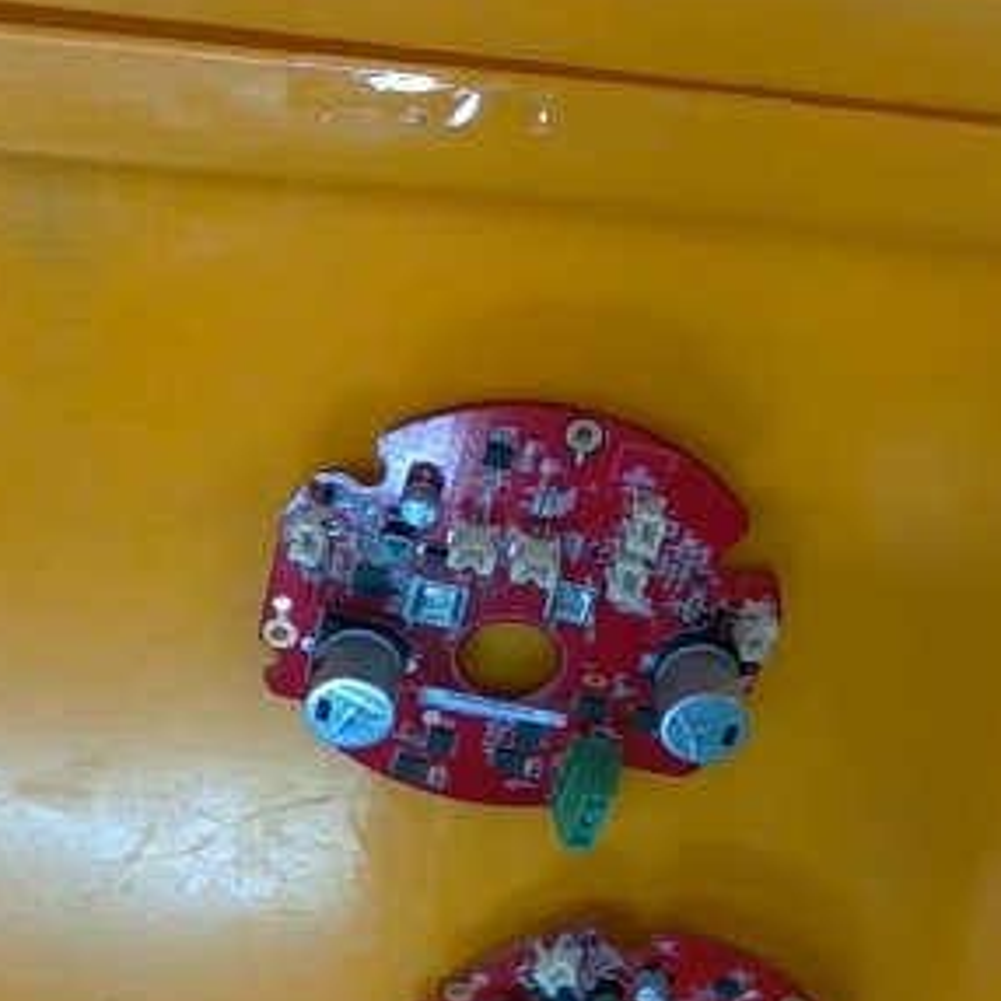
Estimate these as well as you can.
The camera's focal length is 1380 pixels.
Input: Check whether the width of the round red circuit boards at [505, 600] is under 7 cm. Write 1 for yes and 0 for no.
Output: 0
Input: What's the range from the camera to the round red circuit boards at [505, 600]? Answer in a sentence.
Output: The camera is separated from the round red circuit boards at [505, 600] by 24.7 cm.
